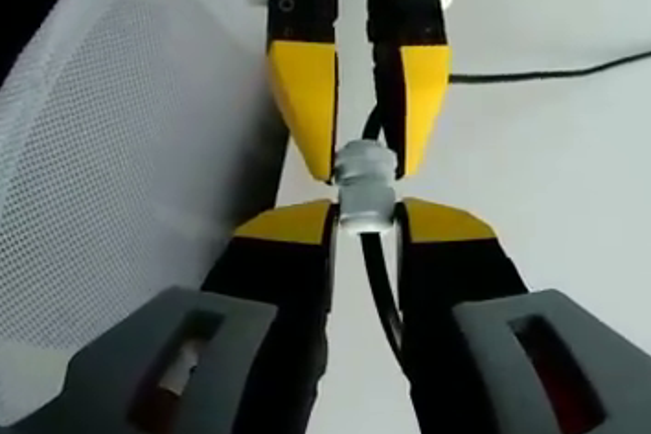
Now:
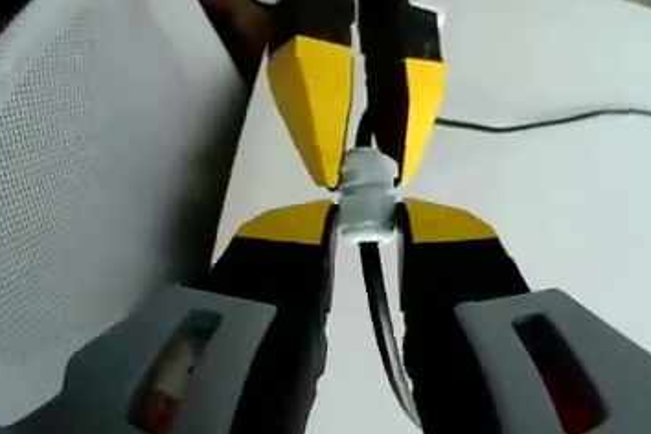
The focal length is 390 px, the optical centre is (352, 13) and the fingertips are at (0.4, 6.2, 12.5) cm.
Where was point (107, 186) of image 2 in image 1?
[159, 169]
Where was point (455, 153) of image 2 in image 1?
[527, 104]
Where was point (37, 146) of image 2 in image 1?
[81, 140]
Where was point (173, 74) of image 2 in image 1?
[219, 47]
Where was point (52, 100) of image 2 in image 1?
[93, 93]
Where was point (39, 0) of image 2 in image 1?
out of view
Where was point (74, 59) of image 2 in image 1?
[112, 49]
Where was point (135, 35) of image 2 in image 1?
[174, 16]
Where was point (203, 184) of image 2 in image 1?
[262, 155]
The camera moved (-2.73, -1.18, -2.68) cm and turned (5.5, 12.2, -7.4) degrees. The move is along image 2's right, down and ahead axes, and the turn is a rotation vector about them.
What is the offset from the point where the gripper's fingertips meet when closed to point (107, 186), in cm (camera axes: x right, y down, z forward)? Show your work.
Same point in image 1: (159, 169)
Lens distortion: too large to triangulate
Depth ~ 23.2 cm
Right of the camera ~ -18.6 cm
Down from the camera ~ 13.2 cm
Offset = (right, down, depth) - fingertips = (-18.6, 13.2, 23.2) - (0.4, 6.2, 12.5) = (-19.0, 7.0, 10.7) cm
Would closing now pinch that exact spot? no
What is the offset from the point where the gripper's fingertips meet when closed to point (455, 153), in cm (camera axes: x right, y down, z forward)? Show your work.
Same point in image 1: (527, 104)
Lens distortion: too large to triangulate
Depth ~ 34.8 cm
Right of the camera ~ 9.8 cm
Down from the camera ~ 13.4 cm
Offset = (right, down, depth) - fingertips = (9.8, 13.4, 34.8) - (0.4, 6.2, 12.5) = (9.4, 7.2, 22.3) cm
Would closing now pinch that exact spot? no
